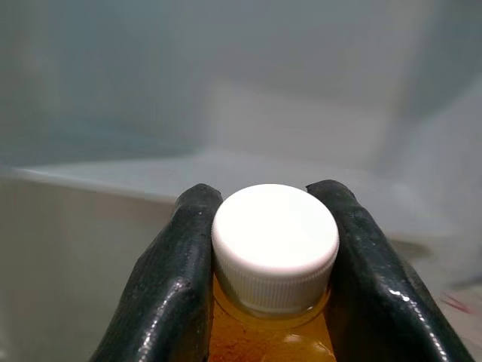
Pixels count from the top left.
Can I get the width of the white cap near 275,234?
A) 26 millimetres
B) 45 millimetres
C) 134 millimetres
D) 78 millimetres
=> A)
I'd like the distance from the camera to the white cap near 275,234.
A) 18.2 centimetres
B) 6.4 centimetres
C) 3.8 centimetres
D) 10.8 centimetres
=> B)
